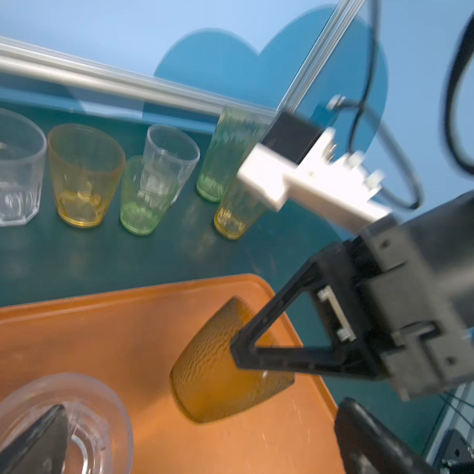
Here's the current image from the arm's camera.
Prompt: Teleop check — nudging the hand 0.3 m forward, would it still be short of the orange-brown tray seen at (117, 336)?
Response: no

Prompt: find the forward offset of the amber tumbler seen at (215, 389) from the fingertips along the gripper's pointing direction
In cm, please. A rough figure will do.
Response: 6 cm

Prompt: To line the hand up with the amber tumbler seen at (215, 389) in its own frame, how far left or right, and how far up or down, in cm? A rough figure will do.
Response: right 1 cm, then down 7 cm

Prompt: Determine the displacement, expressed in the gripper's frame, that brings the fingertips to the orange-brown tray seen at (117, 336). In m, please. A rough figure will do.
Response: left 0.09 m, then down 0.11 m, then forward 0.16 m

